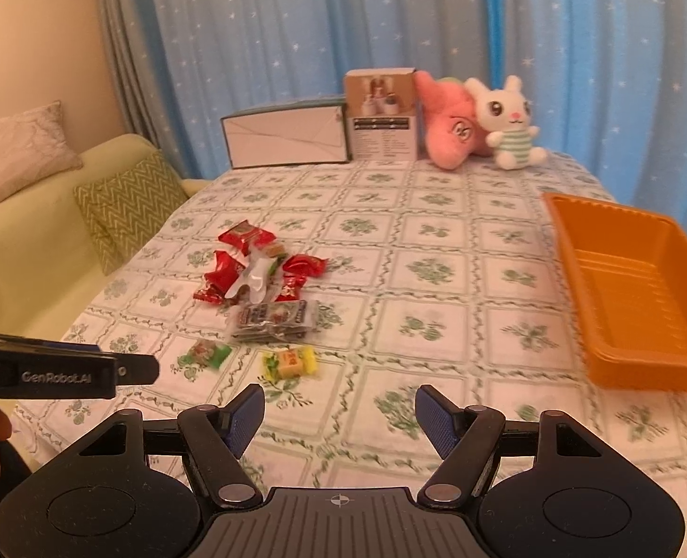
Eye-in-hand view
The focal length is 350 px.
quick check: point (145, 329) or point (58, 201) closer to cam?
Point (145, 329).
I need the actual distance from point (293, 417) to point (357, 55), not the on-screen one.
974 mm.
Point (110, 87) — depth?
1237 mm.
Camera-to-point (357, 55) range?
868 mm.
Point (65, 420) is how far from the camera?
249 mm.
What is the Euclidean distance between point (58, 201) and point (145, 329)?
1079 mm.
